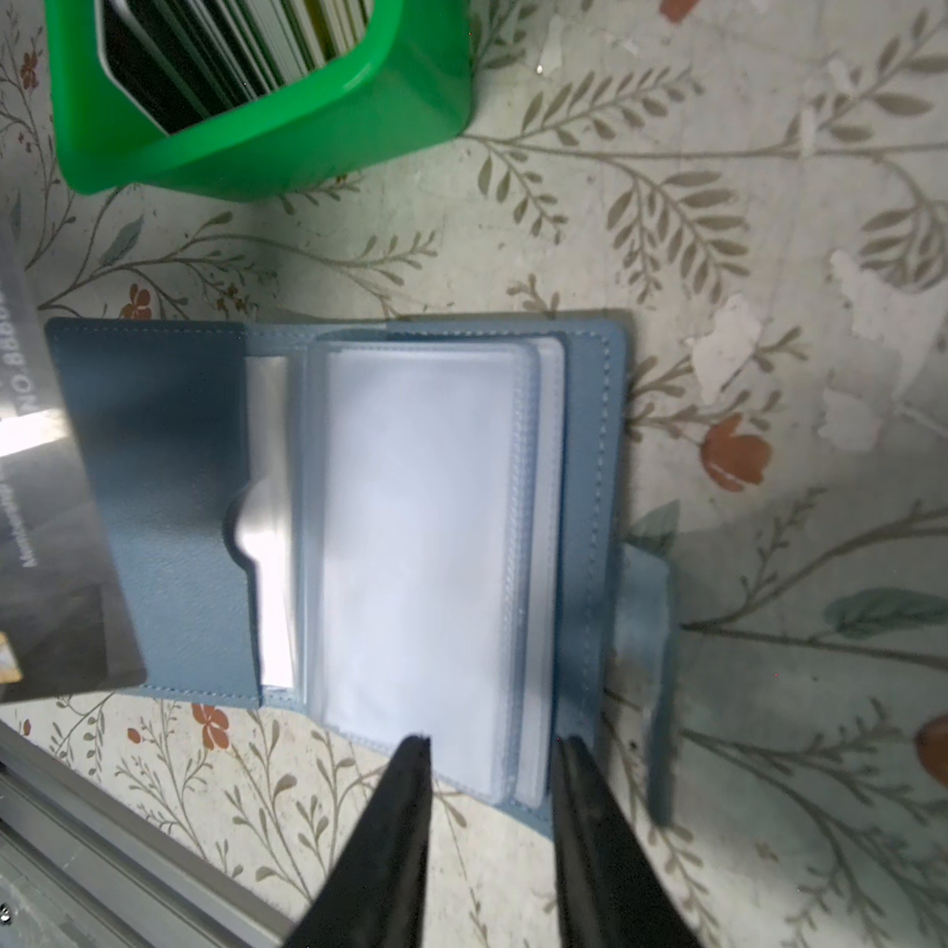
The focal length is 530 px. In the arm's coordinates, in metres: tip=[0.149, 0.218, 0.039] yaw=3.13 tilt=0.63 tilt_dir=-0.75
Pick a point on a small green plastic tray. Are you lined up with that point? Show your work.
Small green plastic tray: pixel (385, 103)
Going straight down, the gripper lands at: (537, 708)
Error right in the picture: about -0.023 m
Error up in the picture: about 0.113 m
Picture right, in the arm's axes = (cos(yaw), sin(yaw)) = (cos(3.13), sin(3.13)) = (-1.000, 0.012)
Picture up, in the arm's axes = (-sin(yaw), cos(yaw)) = (-0.012, -1.000)
Move = error right * picture right + error up * picture up = -0.023 * (-1.000, 0.012) + 0.113 * (-0.012, -1.000) = (0.022, -0.113) m
Target = tip + move = (0.149, 0.218) + (0.022, -0.113) = (0.171, 0.105) m
Distance to move = sqrt(0.022^2 + (-0.113)^2) = 0.115 m
Lined up (within 0.02 m)? 0.115 >= 0.02, so no
